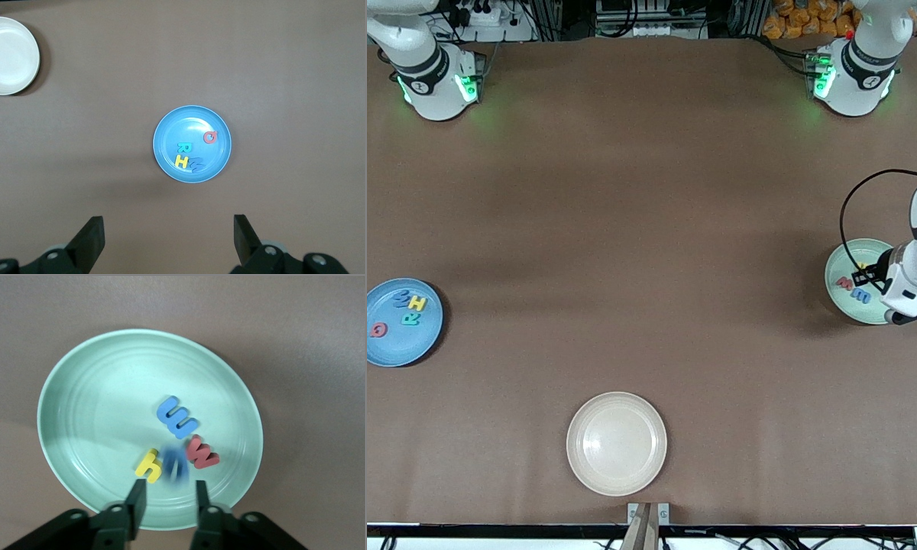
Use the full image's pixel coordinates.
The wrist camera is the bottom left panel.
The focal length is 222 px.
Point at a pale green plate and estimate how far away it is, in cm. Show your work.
Location: (85, 390)
Opposite edges: (42, 388), (257, 468)
Size in the image = sqrt((257 - 42)^2 + (468 - 388)^2) = 229 px
True size ≈ 19.4 cm
Distance from the camera = focal length * true size / size in the image = 222 * 19.4 / 229 = 18.8 cm
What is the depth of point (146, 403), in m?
0.20
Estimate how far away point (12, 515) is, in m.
0.28
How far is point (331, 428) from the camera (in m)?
0.20
